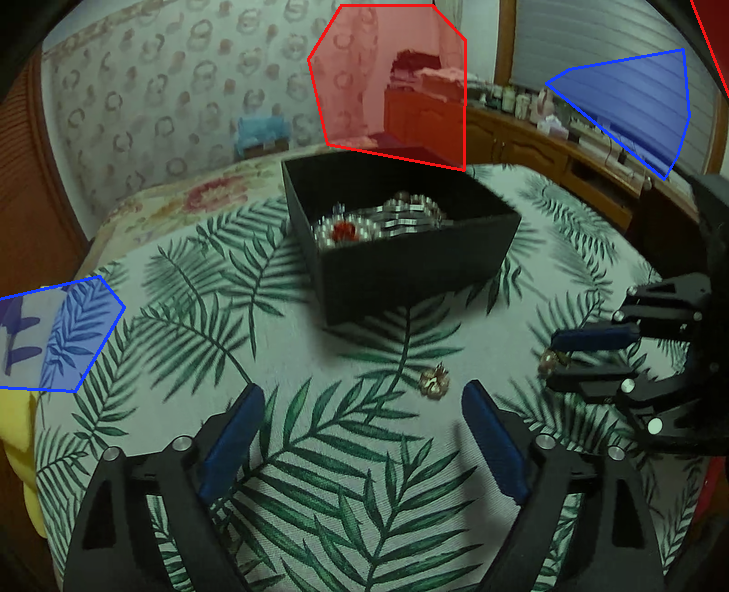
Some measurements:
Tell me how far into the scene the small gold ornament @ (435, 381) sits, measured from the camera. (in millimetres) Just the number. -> 138
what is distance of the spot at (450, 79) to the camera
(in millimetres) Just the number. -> 1144
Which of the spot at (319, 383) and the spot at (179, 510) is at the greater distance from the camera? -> spot at (319, 383)
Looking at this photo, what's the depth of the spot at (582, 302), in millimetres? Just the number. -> 179
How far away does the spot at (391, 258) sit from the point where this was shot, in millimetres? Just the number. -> 135
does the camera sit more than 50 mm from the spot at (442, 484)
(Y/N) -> Y
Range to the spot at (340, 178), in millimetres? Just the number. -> 215
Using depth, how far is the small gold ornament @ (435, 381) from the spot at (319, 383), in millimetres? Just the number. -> 60
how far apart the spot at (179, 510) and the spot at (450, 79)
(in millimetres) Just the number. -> 1840
